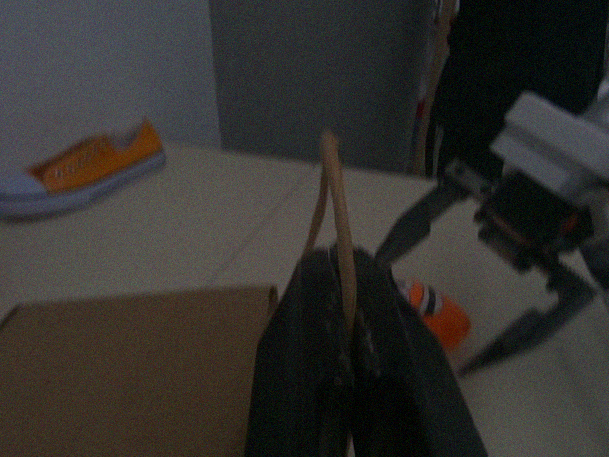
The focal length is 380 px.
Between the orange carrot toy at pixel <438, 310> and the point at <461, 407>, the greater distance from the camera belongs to the orange carrot toy at pixel <438, 310>.
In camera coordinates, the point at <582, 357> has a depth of 29.5 centimeters.
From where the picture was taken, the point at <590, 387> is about 27.5 centimeters away.
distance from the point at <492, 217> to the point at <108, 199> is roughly 51.0 centimeters
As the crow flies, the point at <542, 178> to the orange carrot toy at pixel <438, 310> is 15.7 centimeters.
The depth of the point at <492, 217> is 18.3 centimeters.
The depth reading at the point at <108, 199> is 53.2 centimeters.
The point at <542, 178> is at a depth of 14.3 centimeters.
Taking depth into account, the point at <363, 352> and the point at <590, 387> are 31.1 centimeters apart.
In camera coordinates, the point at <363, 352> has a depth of 5.9 centimeters.
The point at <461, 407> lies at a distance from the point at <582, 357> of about 31.9 centimeters.
